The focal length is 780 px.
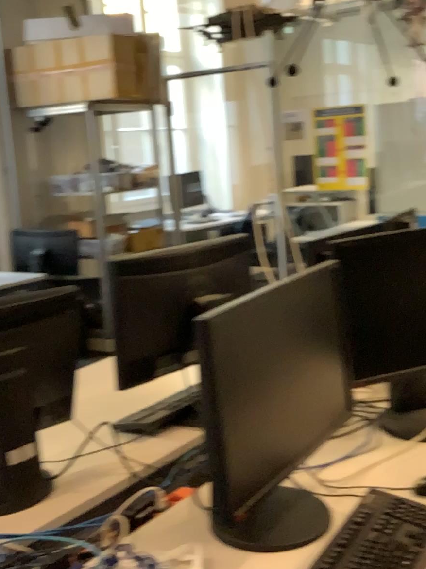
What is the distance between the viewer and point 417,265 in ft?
6.39

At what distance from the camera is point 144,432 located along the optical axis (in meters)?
2.16

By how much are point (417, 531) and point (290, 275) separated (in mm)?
537

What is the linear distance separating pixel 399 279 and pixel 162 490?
76 centimetres

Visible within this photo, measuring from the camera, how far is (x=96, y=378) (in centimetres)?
219

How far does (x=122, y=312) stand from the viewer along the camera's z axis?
2.10 meters

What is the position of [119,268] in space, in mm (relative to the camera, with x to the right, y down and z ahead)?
(-248, -42, 2079)

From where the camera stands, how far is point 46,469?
6.45 ft

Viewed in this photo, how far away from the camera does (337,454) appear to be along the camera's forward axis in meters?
1.89

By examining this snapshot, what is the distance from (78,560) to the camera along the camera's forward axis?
1480 millimetres

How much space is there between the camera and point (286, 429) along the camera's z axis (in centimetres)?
156

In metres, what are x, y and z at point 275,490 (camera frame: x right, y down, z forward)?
(0.13, 0.44, 1.69)

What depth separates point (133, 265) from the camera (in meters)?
2.10

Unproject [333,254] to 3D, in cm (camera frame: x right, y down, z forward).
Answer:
(29, -7, 185)
